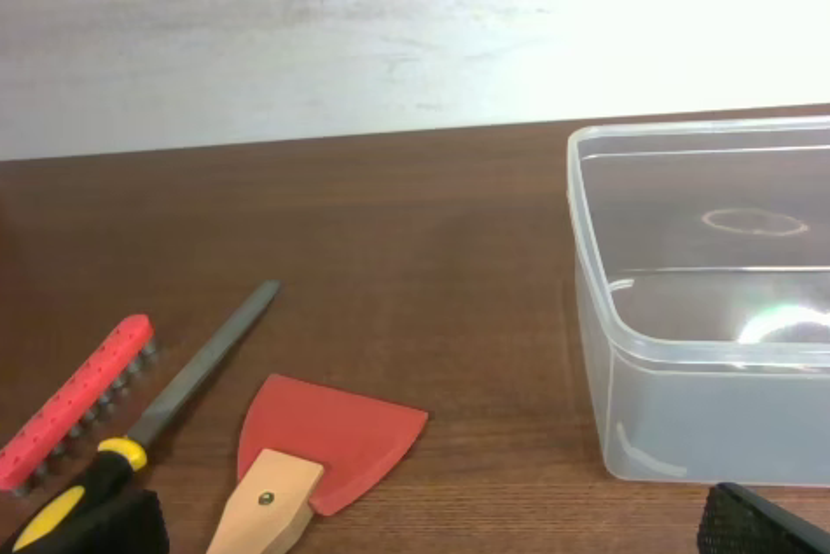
How far is the yellow-black handle from the end of the gripper fingers?
[A] 24.3 cm
[B] 45.5 cm
[C] 12.9 cm
[A] 24.3 cm
Project the fingertip-to-scraper vector onto the approach axis: how long is it?
[A] 25.1 cm
[B] 16.3 cm
[B] 16.3 cm
Estimate the distance from the fingertips to the container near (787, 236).
[A] 57.1 cm
[B] 35.1 cm
[B] 35.1 cm
Sideways move to line up with the scraper, please.
[A] 5.6 cm to the right
[B] 5.6 cm to the left
[B] 5.6 cm to the left
